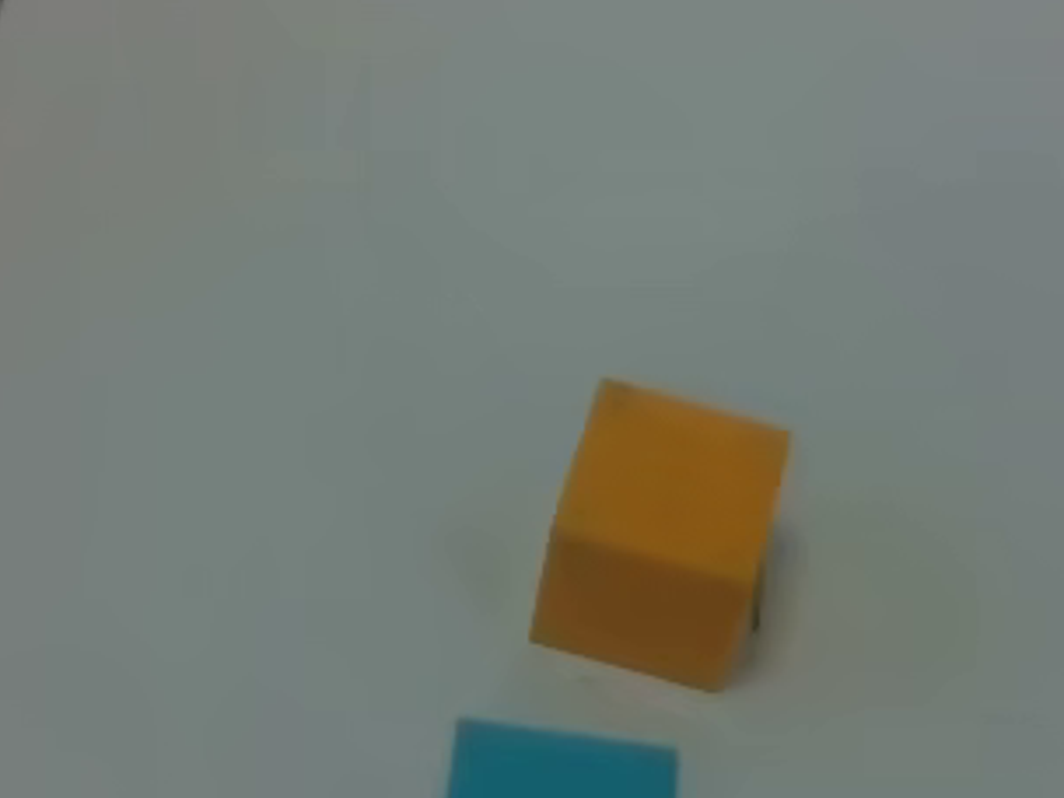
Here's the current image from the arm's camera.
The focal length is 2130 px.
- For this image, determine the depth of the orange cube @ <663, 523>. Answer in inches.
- 15.8 inches
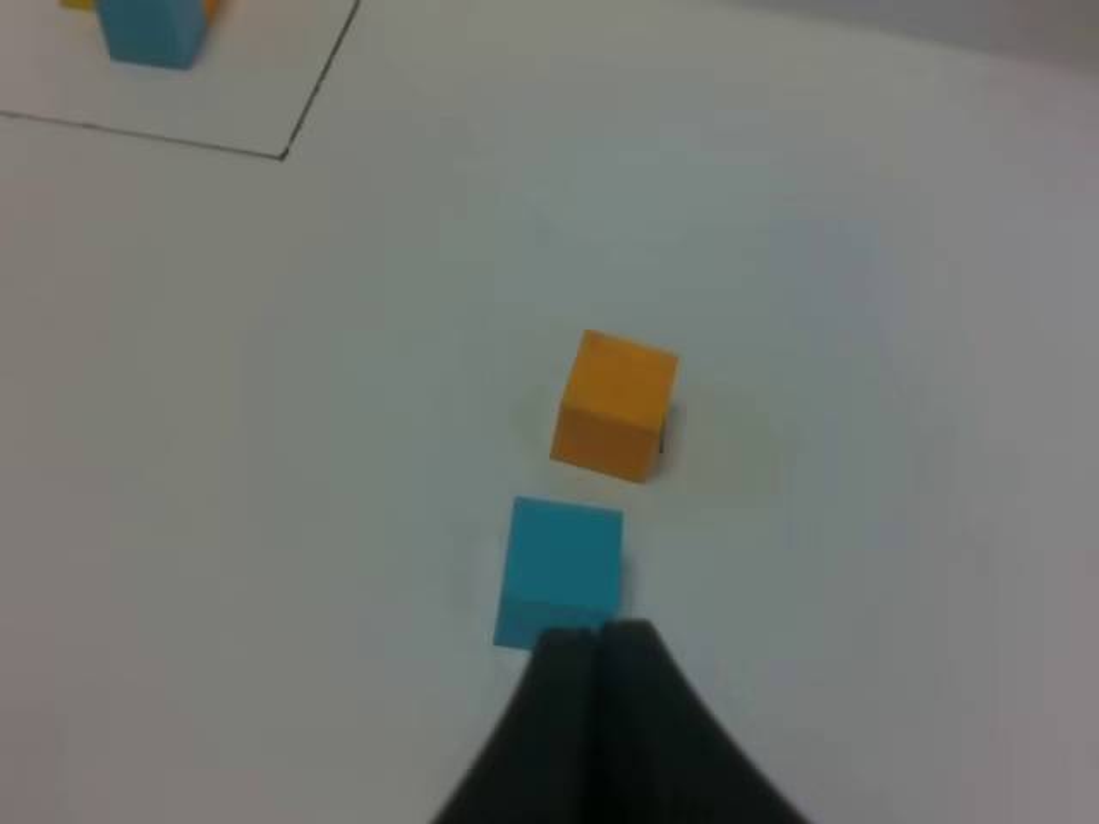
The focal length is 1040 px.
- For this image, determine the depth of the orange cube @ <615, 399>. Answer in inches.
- 15.9 inches
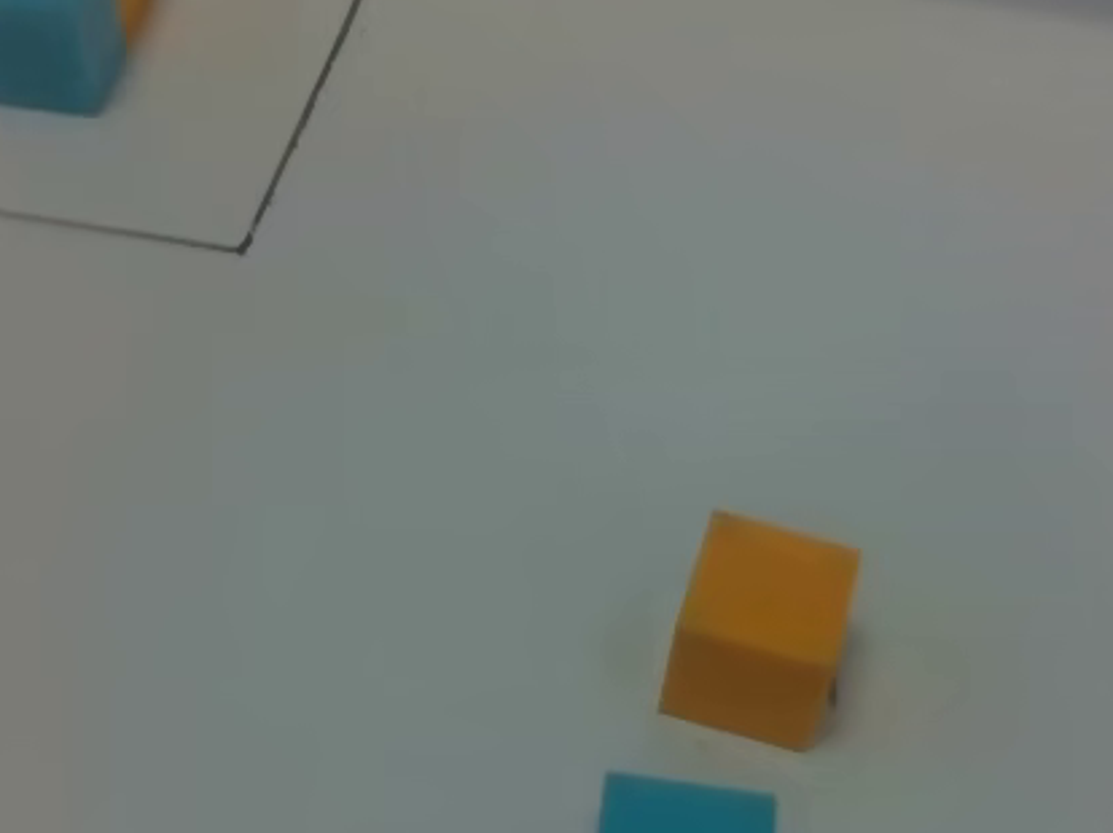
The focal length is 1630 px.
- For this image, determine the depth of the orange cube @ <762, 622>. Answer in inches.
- 15.8 inches
